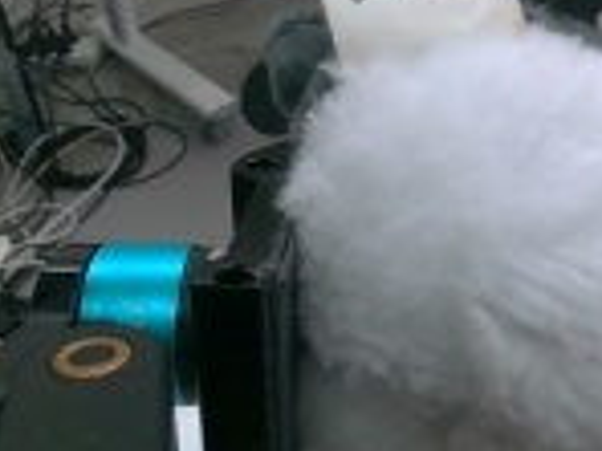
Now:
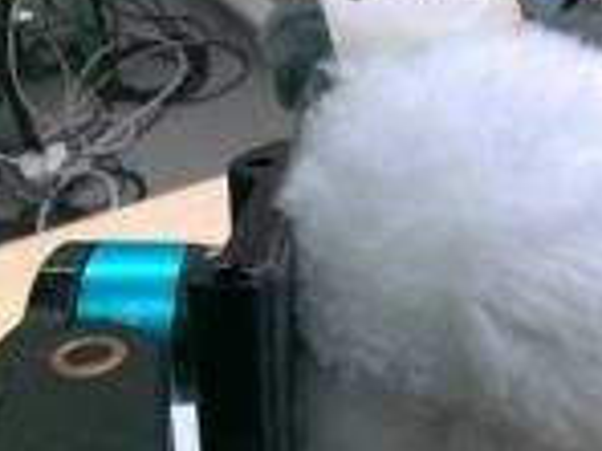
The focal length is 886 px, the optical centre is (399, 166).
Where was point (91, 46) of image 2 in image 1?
[28, 136]
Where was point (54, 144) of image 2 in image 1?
out of view
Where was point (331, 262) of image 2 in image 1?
moved
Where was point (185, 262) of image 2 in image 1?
on the gripper
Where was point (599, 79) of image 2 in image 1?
on the gripper
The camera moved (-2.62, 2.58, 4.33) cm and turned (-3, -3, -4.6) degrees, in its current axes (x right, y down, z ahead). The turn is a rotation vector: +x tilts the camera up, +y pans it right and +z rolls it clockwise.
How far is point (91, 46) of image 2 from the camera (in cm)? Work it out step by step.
Match in image 1: (28, 136)
Lens distortion: small
With the camera's turn undone = (28, 136) rotated by (3, 3, 4.6) degrees = (85, 63)
Disparity in y = 63 − 46 = 17 px
Pixels from centre = 63 − 166 = -103 px
Depth = (focal length × move down − pixels from centre × move ahead) / disparity = (886 × 2.58 − (-103) × 4.33) / 17 = (2285.88 − (-445.99)) / 17 = 2731.87 / 17 = 160.7 cm
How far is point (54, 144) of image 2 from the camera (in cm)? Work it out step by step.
Match in image 1: out of view, so can't triangulate
Depth by eye ≈ 142.5 cm
